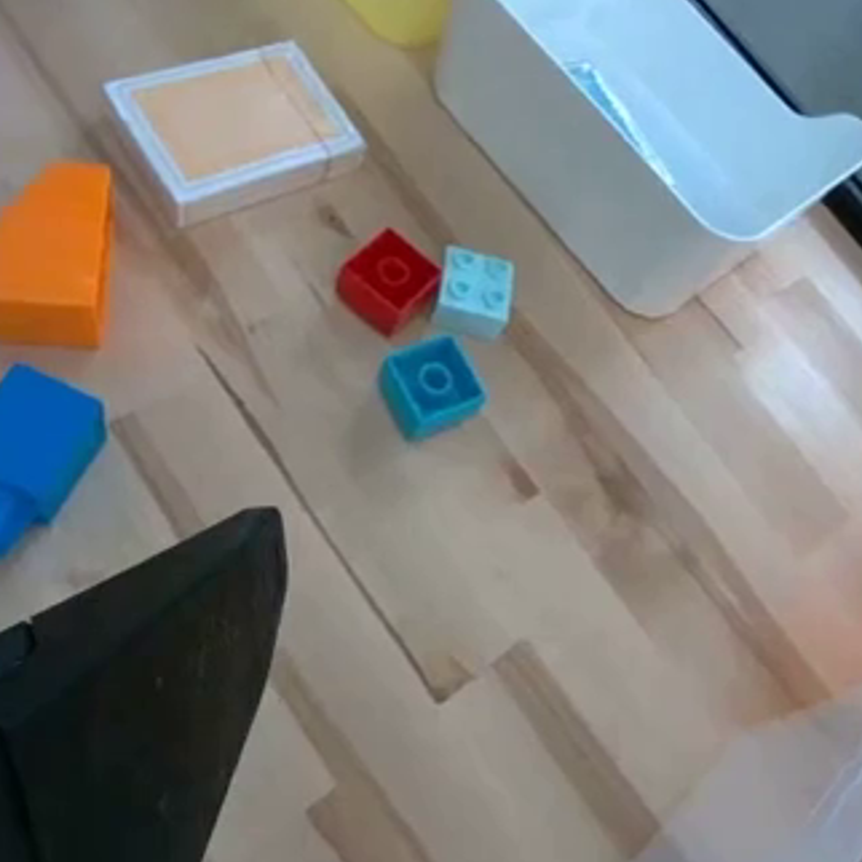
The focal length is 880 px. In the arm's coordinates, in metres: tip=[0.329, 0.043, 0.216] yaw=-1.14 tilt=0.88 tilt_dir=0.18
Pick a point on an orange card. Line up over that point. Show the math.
Orange card: pixel (231, 127)
Spot straight below the gripper: (378, 748)
Offset right in the picture ≈ -0.087 m
Offset up in the picture ≈ 0.245 m
Picture right, in the arm's axes = (cos(yaw), sin(yaw)) = (cos(-1.14), sin(-1.14)) = (0.418, -0.909)
Picture up, in the arm's axes = (-sin(yaw), cos(yaw)) = (0.909, 0.418)
Move = offset right × picture right + offset up × picture up = -0.087 × (0.418, -0.909) + 0.245 × (0.909, 0.418) = (0.186, 0.181) m
Goal = tip + move = (0.329, 0.043) + (0.186, 0.181) = (0.515, 0.224) m
Distance to move = √(0.186² + 0.181²) = 0.260 m
Lined up to begin with (within 0.02 m)? 0.260 ≥ 0.02, so no
